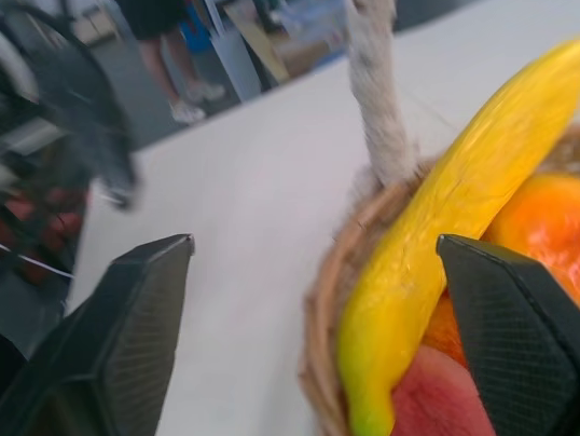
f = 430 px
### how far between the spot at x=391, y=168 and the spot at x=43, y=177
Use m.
0.146

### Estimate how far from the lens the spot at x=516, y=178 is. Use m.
0.176

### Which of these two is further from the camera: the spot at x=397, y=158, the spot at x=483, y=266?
spot at x=397, y=158

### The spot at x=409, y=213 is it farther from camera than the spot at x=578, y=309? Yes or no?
yes

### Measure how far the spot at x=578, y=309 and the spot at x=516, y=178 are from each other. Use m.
0.124

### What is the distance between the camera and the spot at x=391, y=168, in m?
0.203

